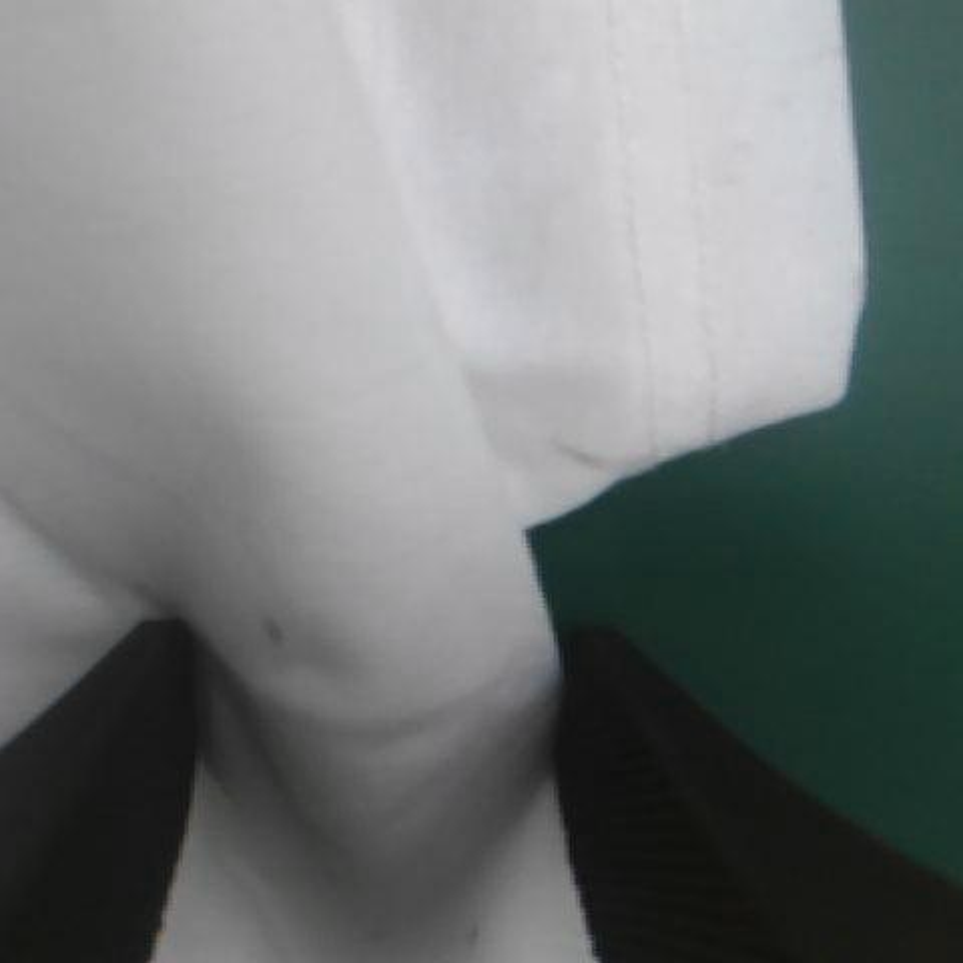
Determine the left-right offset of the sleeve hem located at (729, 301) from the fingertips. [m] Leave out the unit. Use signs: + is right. +0.036
